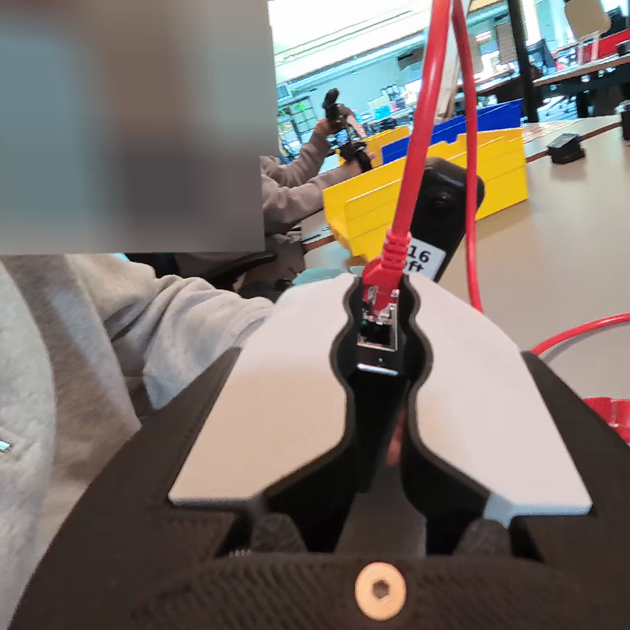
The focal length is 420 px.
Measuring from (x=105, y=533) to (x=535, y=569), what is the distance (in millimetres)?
59

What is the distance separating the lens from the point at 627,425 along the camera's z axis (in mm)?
190

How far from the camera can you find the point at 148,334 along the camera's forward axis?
16.45 inches

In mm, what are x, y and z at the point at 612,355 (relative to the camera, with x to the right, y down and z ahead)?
(200, 26, 249)

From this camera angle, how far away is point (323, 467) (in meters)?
0.071

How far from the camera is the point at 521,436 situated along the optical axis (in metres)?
0.071

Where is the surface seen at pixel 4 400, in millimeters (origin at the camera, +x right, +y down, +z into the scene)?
(-168, 46, 269)

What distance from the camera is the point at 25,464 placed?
24.8 cm

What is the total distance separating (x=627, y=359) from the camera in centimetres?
24.1

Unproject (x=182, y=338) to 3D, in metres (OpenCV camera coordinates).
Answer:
(-0.111, 0.019, 0.399)

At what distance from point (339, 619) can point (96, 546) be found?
0.119 ft

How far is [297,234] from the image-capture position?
3.659ft

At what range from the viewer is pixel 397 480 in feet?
0.806

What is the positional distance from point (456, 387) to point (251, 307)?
0.316 metres

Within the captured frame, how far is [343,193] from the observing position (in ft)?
2.414

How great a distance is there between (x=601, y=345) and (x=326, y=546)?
221 mm
